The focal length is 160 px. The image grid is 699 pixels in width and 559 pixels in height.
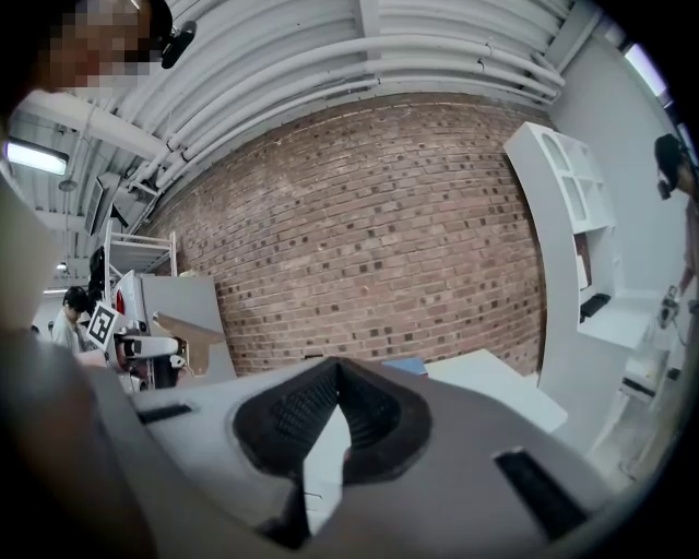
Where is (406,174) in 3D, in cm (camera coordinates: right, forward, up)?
(35.3, 79.0, 58.0)

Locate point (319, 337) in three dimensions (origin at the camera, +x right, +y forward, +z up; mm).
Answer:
(-134, 906, -335)

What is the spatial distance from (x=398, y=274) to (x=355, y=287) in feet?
0.757

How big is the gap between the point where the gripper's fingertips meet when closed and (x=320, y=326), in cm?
83.3

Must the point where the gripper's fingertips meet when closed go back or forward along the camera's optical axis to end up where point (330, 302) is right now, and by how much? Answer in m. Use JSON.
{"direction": "forward", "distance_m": 0.782}

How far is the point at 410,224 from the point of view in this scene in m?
0.800

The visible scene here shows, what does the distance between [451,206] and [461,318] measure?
1.974ft

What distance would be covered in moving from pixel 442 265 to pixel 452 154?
26.87 inches

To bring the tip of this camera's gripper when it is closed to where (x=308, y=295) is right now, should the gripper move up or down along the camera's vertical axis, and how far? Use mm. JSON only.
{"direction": "down", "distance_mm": 38}

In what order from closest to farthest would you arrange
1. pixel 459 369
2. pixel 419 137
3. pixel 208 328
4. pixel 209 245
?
pixel 459 369 < pixel 419 137 < pixel 208 328 < pixel 209 245

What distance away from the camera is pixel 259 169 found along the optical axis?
94.8cm

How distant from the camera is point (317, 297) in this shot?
0.900 meters

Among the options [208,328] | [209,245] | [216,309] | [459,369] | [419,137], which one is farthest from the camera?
[209,245]

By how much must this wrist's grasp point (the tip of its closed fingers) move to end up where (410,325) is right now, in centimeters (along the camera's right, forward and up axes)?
(36.0, 71.0, -19.4)

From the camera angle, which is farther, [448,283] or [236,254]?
[236,254]

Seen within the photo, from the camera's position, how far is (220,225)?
101.7 cm

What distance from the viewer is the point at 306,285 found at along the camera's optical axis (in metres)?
0.909

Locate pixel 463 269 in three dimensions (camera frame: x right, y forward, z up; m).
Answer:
(0.635, 0.756, 0.052)

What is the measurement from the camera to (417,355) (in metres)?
0.811

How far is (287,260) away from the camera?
0.924 meters

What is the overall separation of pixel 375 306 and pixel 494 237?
77.9cm

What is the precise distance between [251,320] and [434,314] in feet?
3.587

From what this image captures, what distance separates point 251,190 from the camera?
96.0cm

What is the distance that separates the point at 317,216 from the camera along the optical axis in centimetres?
88.5

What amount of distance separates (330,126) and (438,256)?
105.9cm

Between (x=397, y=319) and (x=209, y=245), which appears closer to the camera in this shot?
(x=397, y=319)

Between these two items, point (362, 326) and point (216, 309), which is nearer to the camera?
point (362, 326)
